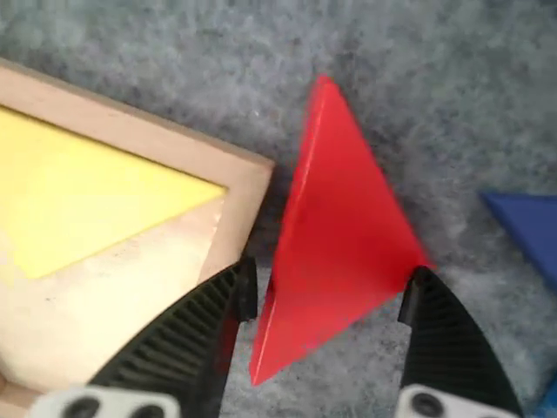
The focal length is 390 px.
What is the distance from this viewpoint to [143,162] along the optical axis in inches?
4.33

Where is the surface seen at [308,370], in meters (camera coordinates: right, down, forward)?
(0.008, 0.057, 0.138)

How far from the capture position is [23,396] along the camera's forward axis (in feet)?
0.48

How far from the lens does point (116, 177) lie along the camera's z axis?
11.2cm

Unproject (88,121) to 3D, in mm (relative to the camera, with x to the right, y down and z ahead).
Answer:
(-54, -24, 107)

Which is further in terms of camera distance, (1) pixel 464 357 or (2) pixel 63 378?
(2) pixel 63 378

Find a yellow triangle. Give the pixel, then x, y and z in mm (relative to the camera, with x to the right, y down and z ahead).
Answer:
[97, 191], at (-55, -5, 113)

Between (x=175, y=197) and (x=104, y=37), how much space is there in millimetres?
46

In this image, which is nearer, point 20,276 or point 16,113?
point 16,113

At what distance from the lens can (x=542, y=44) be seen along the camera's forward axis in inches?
4.02

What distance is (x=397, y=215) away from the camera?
115mm

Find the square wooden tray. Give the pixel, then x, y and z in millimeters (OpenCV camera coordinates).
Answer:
(130, 127), at (-42, -22, 106)

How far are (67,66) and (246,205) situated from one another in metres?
0.06

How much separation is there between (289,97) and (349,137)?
0.066 ft

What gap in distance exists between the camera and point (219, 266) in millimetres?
123

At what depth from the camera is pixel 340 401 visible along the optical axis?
0.14 meters

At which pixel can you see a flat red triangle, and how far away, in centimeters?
[338,235], 11.5 centimeters

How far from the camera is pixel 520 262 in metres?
0.12

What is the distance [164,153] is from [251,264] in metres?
0.04
